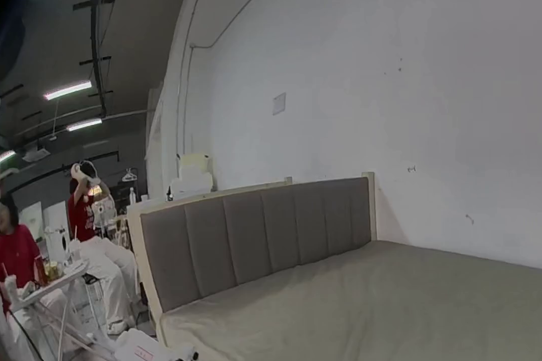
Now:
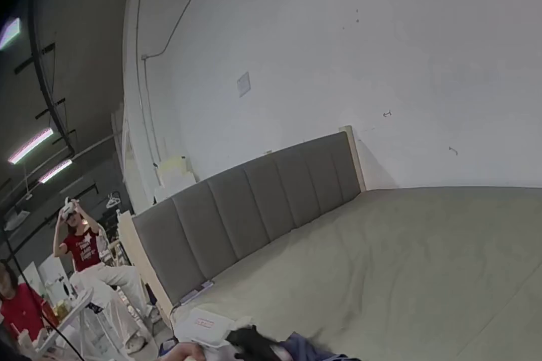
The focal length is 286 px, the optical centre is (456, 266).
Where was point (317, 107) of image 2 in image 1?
[344, 146]
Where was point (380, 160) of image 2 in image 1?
[396, 212]
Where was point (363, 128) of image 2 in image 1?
[386, 177]
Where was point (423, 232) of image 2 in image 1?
[428, 302]
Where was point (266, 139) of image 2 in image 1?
[289, 163]
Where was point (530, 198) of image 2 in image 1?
[538, 280]
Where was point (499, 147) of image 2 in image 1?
[516, 223]
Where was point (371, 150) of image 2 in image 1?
[389, 201]
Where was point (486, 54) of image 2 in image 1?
[518, 127]
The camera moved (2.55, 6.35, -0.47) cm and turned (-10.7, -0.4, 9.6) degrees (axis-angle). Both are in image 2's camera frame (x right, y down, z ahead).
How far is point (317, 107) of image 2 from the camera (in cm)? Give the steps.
In image 1: (344, 146)
Lens distortion: too large to triangulate
Depth ≈ 141.0 cm
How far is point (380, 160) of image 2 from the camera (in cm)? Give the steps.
In image 1: (396, 212)
Lens distortion: too large to triangulate
Depth ≈ 143.1 cm
